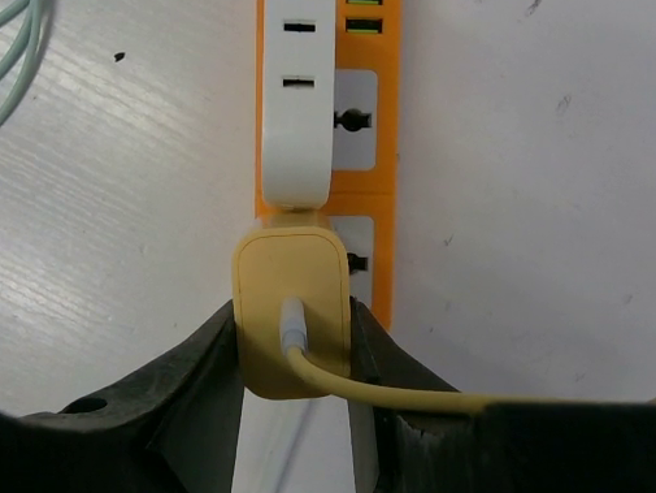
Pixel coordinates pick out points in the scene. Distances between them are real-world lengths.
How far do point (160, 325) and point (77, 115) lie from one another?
8.7 cm

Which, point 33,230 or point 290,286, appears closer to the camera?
point 290,286

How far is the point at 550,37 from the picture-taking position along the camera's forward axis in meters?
0.21

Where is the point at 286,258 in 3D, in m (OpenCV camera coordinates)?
(-0.010, 0.003, 0.118)

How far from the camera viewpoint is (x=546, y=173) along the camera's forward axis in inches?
8.45

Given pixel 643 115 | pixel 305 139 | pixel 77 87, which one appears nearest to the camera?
pixel 305 139

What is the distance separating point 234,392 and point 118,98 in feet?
0.50

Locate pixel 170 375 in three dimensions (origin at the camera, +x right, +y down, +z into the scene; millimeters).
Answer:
(-26, 21, 84)

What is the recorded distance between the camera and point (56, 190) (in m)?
0.19

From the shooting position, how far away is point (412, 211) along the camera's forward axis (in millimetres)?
210

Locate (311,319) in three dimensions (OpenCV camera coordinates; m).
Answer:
(-0.004, 0.017, 0.121)

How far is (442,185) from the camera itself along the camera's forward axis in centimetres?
21.0

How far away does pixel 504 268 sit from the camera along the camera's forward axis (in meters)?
0.22

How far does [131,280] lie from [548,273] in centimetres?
17.3

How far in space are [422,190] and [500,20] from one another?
75 mm

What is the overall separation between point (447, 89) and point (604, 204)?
3.31 inches

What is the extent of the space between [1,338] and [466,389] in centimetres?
19.1

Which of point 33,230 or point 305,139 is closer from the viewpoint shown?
point 305,139

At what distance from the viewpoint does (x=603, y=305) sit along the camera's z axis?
22.3cm

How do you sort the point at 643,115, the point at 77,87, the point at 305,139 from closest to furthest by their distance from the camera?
the point at 305,139 < the point at 77,87 < the point at 643,115

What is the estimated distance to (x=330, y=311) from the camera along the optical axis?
12.1 cm

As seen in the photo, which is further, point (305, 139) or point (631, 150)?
point (631, 150)

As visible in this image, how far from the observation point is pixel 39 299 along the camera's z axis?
19.6 cm
